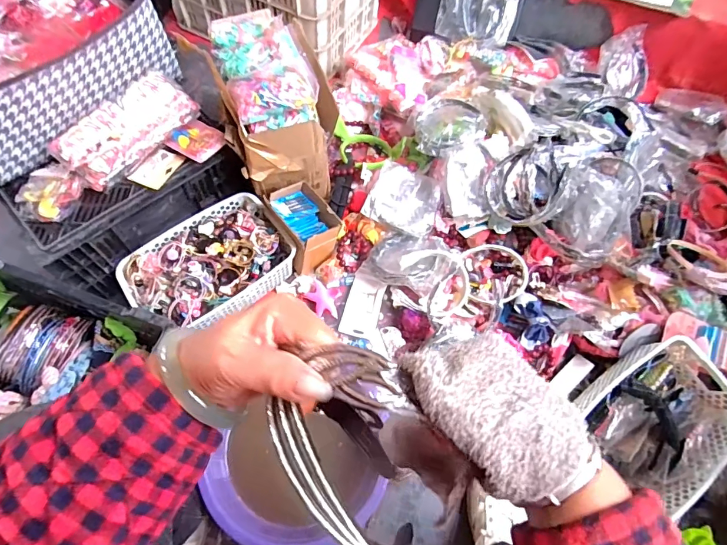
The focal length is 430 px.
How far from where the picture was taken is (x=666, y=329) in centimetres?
80.3

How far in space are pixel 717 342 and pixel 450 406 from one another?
851 mm

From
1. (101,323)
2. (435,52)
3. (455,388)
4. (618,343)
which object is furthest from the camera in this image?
(435,52)

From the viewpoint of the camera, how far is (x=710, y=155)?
1112mm

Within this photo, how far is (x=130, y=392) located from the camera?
0.798 feet

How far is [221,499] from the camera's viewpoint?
61.7cm

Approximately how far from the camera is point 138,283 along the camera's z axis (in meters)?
0.77

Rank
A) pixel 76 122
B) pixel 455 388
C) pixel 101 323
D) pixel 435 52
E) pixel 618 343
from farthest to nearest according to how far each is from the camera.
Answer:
pixel 435 52, pixel 618 343, pixel 76 122, pixel 101 323, pixel 455 388

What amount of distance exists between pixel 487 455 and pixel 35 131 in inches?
32.26

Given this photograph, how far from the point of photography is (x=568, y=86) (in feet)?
3.40

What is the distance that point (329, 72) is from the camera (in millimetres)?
1135

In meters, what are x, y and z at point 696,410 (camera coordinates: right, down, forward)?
(0.588, 0.244, 0.773)

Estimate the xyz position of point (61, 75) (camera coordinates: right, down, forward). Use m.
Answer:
(-0.460, -0.301, 0.637)

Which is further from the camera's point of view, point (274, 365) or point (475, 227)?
point (475, 227)

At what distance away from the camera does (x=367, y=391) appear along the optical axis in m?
0.23

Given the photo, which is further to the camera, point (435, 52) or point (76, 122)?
point (435, 52)

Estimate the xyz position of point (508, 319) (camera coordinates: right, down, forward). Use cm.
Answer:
(29.5, 9.6, 87.7)

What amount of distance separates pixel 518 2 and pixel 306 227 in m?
0.84

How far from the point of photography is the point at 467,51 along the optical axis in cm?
110.1

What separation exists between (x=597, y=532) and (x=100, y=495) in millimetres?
269

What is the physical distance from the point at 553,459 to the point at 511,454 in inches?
0.96

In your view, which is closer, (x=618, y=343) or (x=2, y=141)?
(x=2, y=141)

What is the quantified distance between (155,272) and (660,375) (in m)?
0.92
